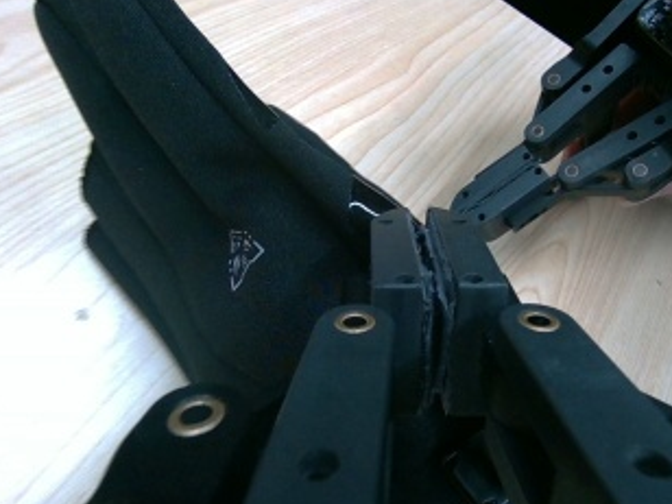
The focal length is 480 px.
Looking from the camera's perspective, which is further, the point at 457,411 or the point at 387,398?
the point at 457,411

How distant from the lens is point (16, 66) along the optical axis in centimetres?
20.9

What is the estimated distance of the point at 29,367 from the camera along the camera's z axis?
14.8 cm

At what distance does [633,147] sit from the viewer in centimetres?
15.6

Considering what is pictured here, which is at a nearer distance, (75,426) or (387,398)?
(387,398)

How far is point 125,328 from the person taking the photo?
159mm

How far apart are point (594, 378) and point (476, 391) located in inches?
1.15

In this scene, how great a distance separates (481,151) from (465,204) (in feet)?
0.251

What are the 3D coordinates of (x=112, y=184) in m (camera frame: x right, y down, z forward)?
(-0.079, -0.024, 0.176)

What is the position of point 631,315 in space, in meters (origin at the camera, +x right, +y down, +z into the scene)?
(0.138, 0.030, 0.208)

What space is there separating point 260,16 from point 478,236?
221mm

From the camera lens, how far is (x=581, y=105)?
0.170 meters

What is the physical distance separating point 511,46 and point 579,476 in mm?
329

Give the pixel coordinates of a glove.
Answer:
(193, 199)

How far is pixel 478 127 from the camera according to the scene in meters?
0.259

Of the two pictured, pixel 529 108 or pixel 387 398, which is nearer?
pixel 387 398

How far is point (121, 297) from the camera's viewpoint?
165 millimetres

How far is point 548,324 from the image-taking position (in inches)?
2.85
